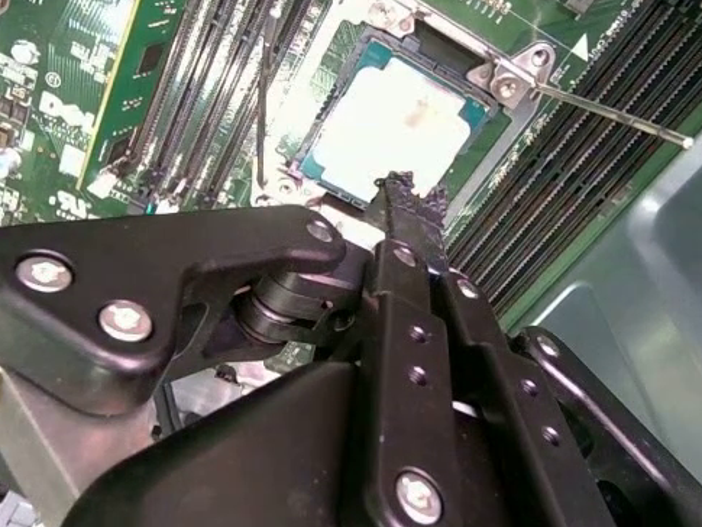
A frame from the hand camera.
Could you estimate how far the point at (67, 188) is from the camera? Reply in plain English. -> The depth of the point at (67, 188) is 220 millimeters.
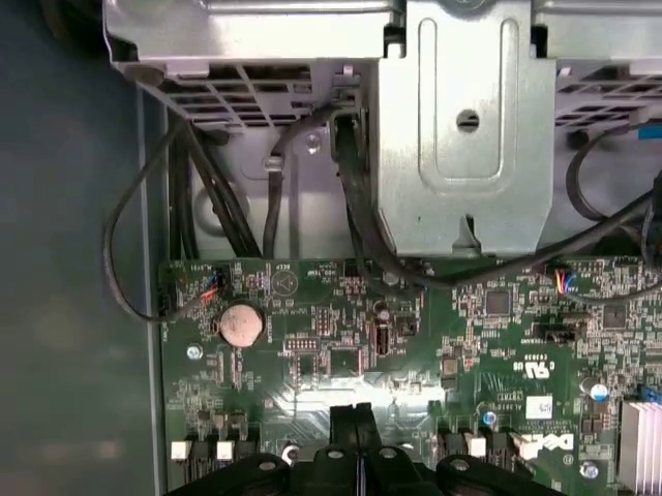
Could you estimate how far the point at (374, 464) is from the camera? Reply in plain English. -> The depth of the point at (374, 464) is 100 millimeters.
